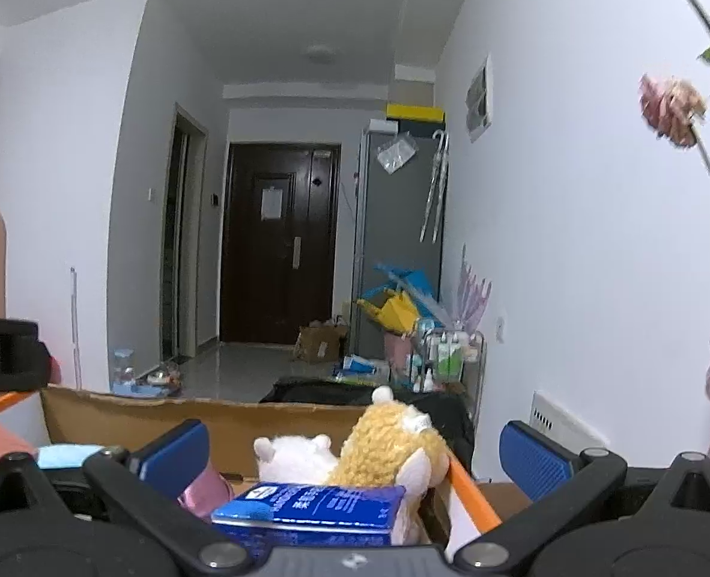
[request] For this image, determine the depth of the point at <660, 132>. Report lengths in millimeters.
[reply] About 306 mm
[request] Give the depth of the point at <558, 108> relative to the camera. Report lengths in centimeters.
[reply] About 114.0 cm
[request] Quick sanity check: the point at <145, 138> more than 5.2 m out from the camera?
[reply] No
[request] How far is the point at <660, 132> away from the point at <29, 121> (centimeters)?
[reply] About 324.7 cm
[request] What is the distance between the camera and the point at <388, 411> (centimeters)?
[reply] About 23.6 cm
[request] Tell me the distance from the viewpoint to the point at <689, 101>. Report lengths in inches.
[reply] About 10.8 in
